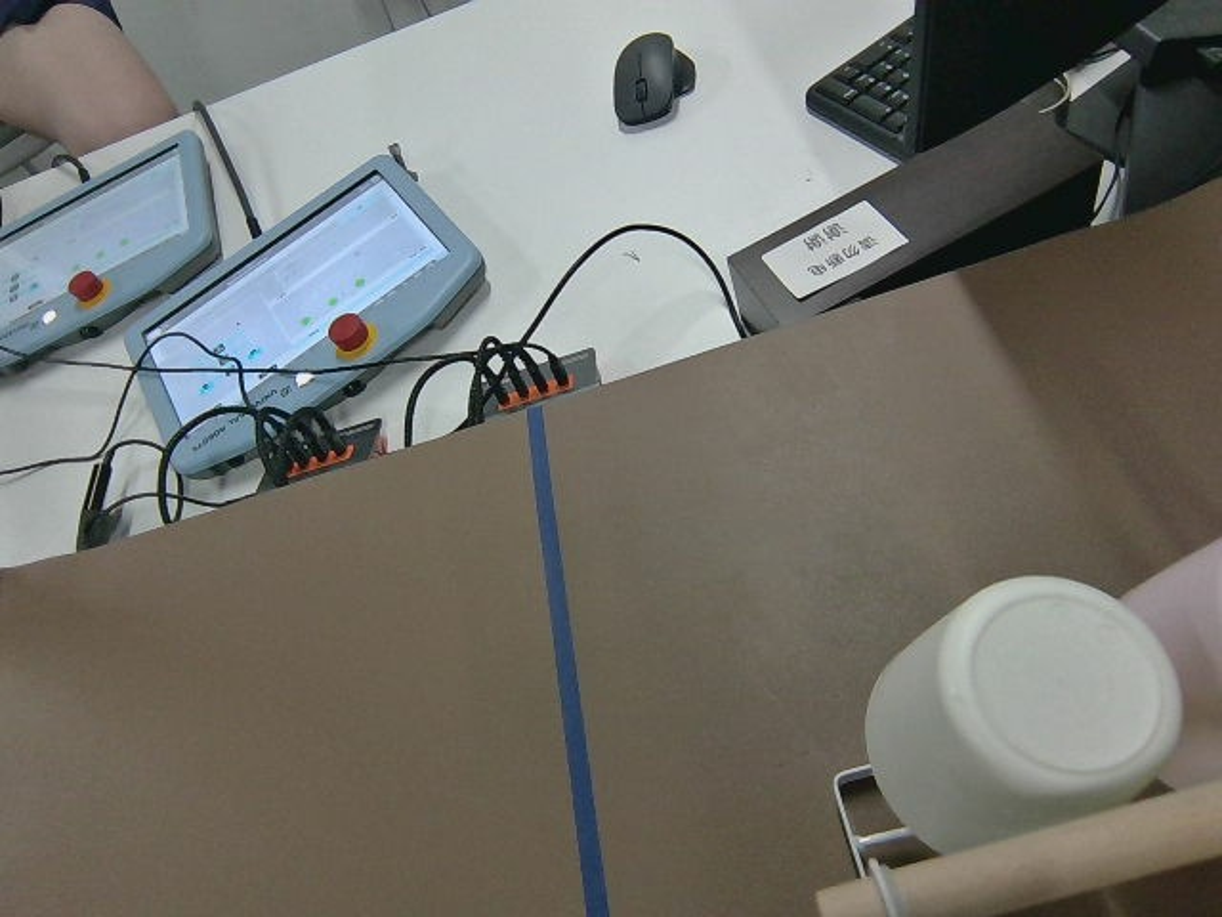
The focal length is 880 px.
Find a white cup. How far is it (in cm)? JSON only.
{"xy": [1022, 717], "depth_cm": 21.6}
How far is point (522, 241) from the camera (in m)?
0.76
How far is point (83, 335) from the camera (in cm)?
85.2
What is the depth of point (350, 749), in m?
0.44
